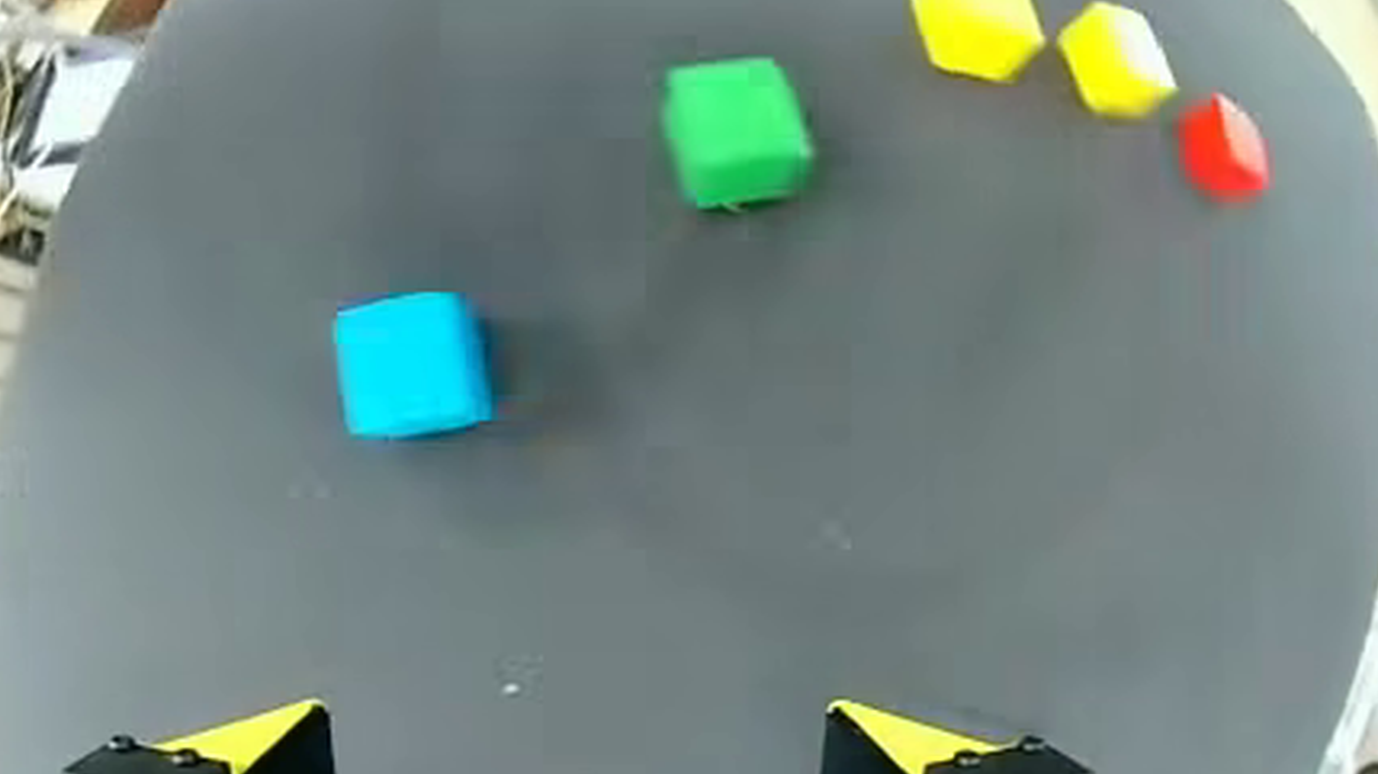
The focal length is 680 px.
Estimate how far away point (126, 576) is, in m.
0.184
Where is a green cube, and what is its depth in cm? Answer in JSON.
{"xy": [740, 130], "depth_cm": 15.2}
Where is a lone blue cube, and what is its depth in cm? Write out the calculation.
Location: (412, 361)
Endpoints: (404, 294), (420, 434)
Span in pixels = √((420 − 404)² + (434 − 294)²) = 141 px
True span ≈ 3.3 cm
Distance from the camera = focal length × true span ÷ span in pixels = 680 × 3.3 ÷ 141 = 15.9 cm
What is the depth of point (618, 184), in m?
0.180
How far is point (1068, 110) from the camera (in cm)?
17.4
